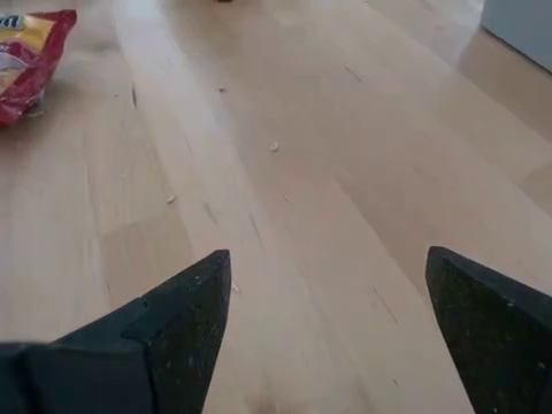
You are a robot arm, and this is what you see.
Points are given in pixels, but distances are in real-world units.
What is the distance between the spot at (x=441, y=370) and the spot at (x=501, y=185), measured point to point?
Answer:
About 120 millimeters, straight-line.
Camera distance of the spot at (x=234, y=350)?
Answer:
Around 171 millimeters.
am i right that the spot at (x=270, y=280) is further from camera than the spot at (x=441, y=370)
(yes/no)
Answer:
yes
